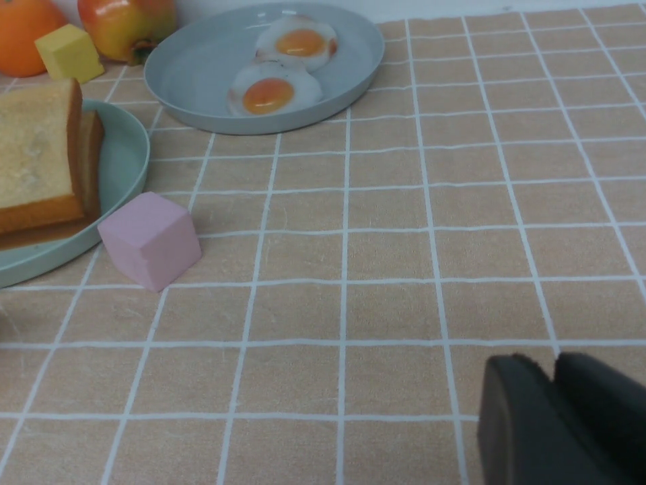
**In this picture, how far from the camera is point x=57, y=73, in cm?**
approximately 49.3cm

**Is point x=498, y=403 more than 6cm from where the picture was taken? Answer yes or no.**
yes

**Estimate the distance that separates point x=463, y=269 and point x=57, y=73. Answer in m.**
approximately 0.370m

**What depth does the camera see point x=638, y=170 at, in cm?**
approximately 36.3cm

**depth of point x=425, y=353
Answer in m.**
approximately 0.282m

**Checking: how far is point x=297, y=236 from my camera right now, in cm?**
approximately 34.6cm

